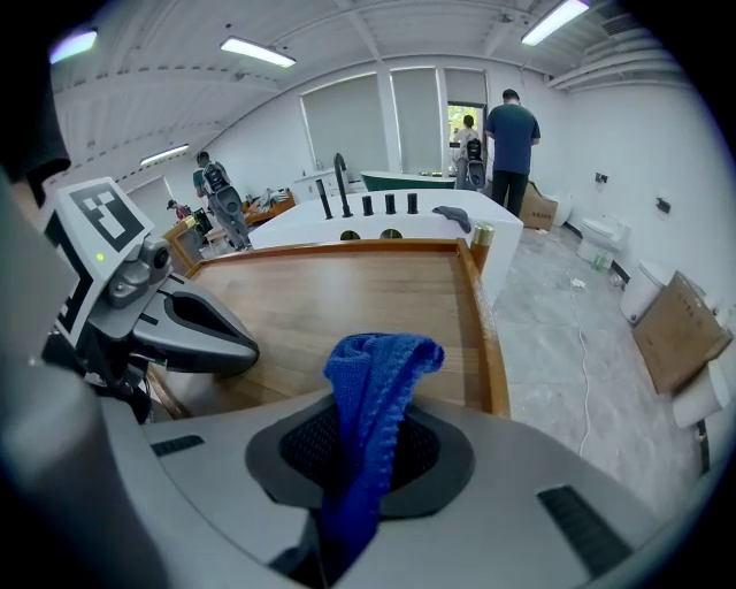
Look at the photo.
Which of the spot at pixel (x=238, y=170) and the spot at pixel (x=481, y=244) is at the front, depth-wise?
the spot at pixel (x=481, y=244)
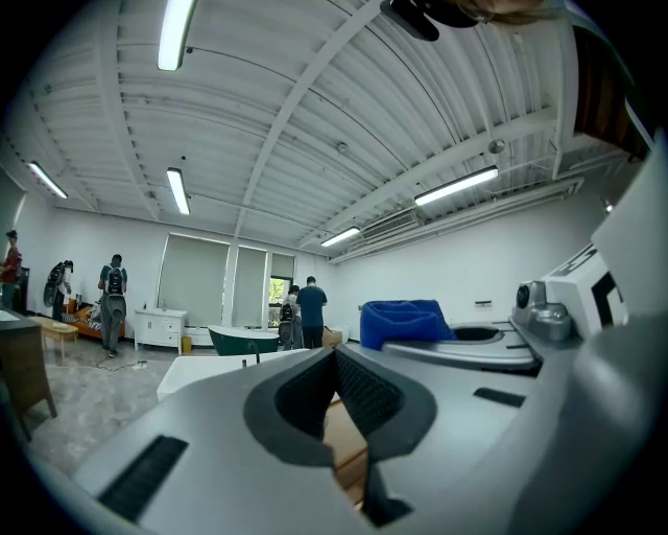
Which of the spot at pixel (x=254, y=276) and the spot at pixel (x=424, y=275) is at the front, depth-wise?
the spot at pixel (x=424, y=275)
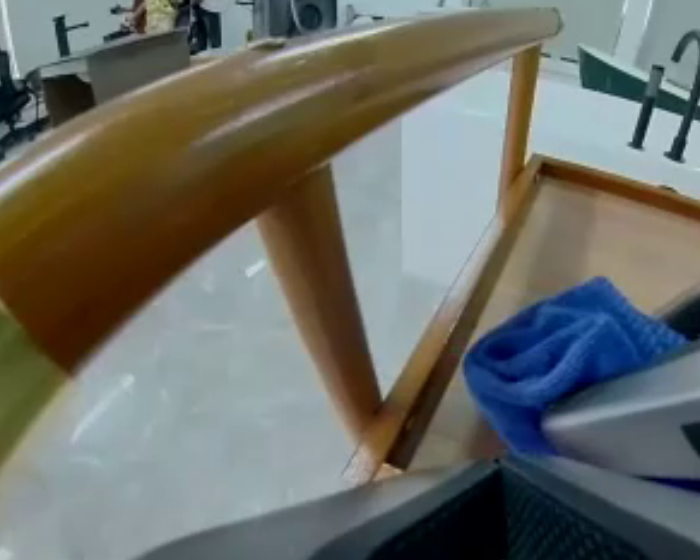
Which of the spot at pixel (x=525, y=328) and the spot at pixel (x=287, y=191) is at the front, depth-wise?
the spot at pixel (x=287, y=191)
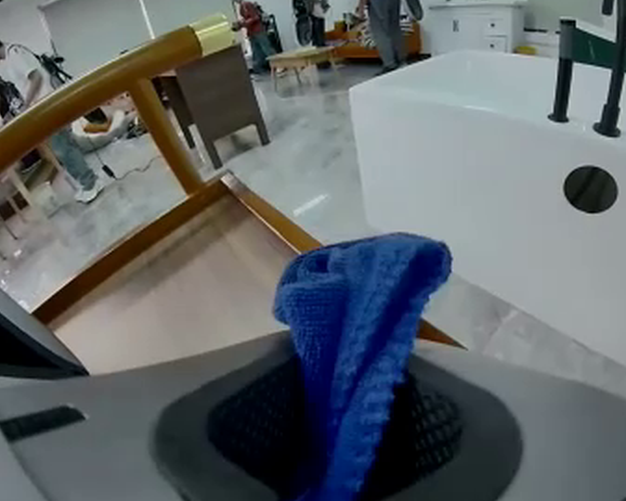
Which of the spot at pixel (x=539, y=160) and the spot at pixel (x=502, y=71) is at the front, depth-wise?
the spot at pixel (x=539, y=160)
